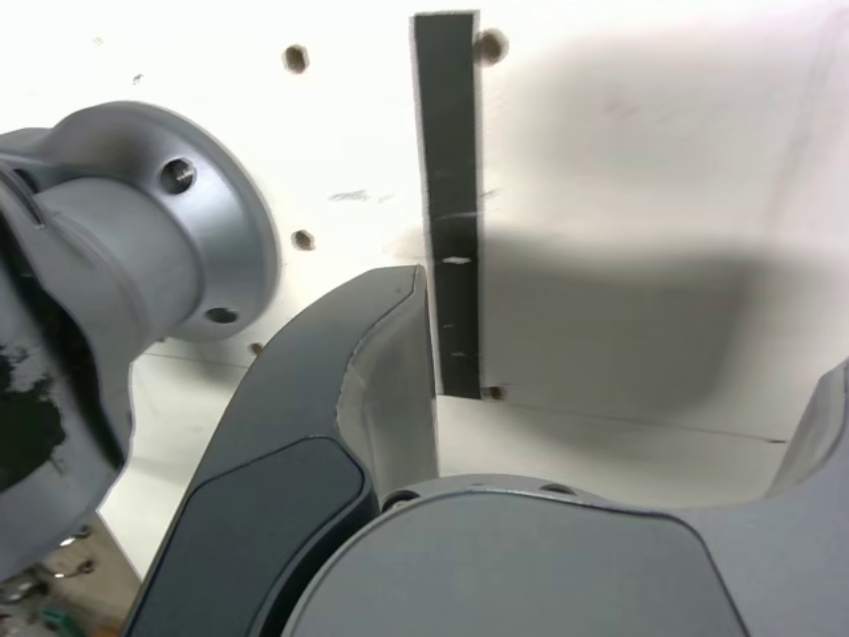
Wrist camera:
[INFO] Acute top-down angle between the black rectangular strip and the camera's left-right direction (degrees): 86
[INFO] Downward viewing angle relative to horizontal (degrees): 53
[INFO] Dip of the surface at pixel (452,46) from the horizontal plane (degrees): 1
